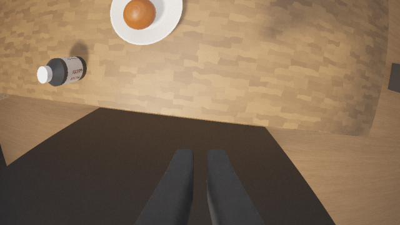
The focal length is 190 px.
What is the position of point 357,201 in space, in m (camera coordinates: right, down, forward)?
(1.889, 1.066, 1.589)

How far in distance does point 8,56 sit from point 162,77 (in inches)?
19.48

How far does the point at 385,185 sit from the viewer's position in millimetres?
1539

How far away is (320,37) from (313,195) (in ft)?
1.905

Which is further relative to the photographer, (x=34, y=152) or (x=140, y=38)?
(x=34, y=152)

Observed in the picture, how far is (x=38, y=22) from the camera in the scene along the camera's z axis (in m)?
0.325

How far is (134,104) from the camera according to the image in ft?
1.252

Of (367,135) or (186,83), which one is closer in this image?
(186,83)

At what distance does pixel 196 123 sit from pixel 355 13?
3.483 feet

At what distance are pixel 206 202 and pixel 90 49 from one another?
533mm

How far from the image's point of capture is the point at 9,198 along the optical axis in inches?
13.94

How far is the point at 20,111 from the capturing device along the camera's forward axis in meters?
1.356

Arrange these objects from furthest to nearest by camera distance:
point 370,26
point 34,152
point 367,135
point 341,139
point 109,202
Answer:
1. point 341,139
2. point 34,152
3. point 109,202
4. point 367,135
5. point 370,26

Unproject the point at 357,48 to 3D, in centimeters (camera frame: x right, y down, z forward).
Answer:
(37.1, -15.1, 32.9)

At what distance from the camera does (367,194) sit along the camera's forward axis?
61.59 inches

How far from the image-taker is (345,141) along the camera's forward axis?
1.363 meters

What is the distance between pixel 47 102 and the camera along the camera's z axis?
1320mm
